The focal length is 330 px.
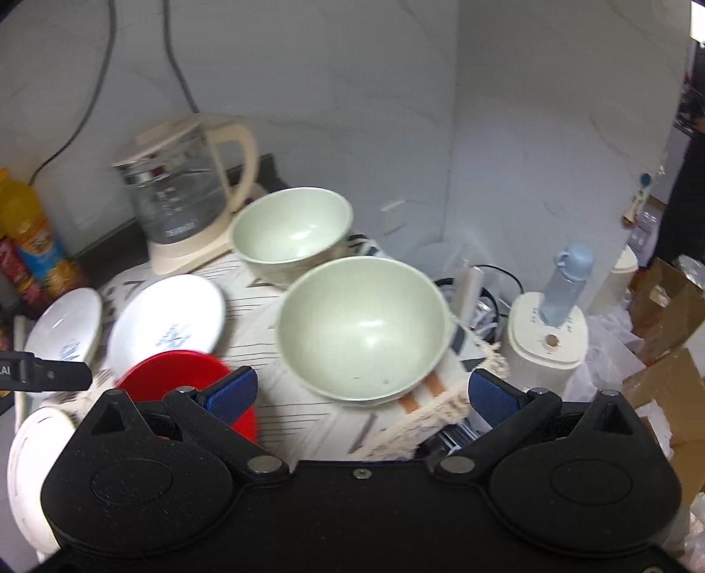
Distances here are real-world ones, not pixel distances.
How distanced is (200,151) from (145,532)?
44.5 centimetres

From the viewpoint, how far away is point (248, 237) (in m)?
0.404

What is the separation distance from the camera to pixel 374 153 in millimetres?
750

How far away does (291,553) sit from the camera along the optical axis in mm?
35

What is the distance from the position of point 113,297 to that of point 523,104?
929 millimetres

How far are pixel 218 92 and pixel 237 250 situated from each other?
0.335 metres

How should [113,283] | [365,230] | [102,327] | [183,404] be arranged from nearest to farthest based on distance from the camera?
[183,404]
[102,327]
[113,283]
[365,230]

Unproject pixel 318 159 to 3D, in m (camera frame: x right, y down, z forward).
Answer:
(-0.095, -0.283, 0.671)

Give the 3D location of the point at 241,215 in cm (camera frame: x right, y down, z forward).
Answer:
(-15.7, -9.8, 40.0)

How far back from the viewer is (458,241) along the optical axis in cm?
107.5

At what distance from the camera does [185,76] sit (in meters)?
0.401

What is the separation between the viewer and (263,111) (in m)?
0.531

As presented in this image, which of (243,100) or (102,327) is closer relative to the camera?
(102,327)

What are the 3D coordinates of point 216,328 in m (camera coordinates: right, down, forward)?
(-0.167, 0.043, 0.350)

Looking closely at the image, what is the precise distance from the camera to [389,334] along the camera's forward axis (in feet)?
1.122

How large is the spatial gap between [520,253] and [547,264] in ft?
0.316

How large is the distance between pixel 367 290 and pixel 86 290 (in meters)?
0.445

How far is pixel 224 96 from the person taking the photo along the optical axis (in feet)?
1.535

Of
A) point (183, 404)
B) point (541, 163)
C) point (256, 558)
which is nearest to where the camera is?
point (256, 558)

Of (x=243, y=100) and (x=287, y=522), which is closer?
(x=287, y=522)

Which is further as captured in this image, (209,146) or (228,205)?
(228,205)

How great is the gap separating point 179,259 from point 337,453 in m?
0.347

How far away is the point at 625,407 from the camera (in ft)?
0.219
